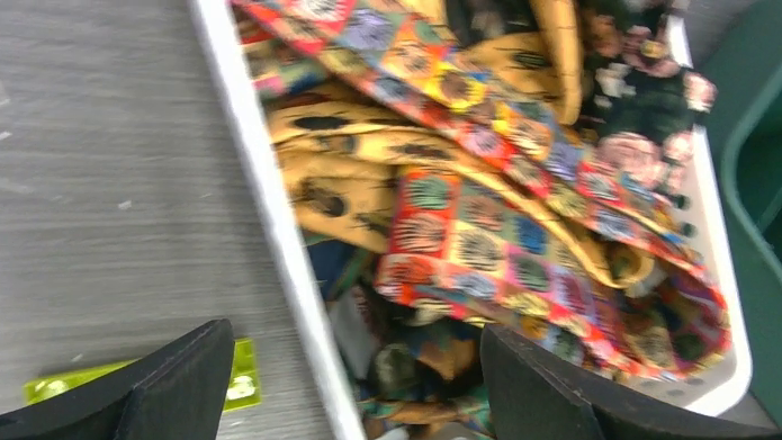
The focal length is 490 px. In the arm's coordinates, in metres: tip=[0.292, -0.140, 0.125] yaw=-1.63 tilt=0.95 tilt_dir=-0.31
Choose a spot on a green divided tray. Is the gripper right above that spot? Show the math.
Green divided tray: at (772, 68)
Spot straight below the gripper: (331, 325)
Error right in the picture ≈ 0.246 m
Error up in the picture ≈ 0.133 m
Picture right, in the arm's axes = (cos(yaw), sin(yaw)) = (cos(-1.63), sin(-1.63)) = (-0.059, -0.998)
Picture up, in the arm's axes = (-sin(yaw), cos(yaw)) = (0.998, -0.059)
Move = error right × picture right + error up × picture up = 0.246 × (-0.059, -0.998) + 0.133 × (0.998, -0.059) = (0.118, -0.253) m
Goal = tip + move = (0.292, -0.140) + (0.118, -0.253) = (0.410, -0.393) m
Length of the move = √(0.118² + (-0.253)²) = 0.279 m
Lined up (within 0.02 m)? 0.279 ≥ 0.02, so no
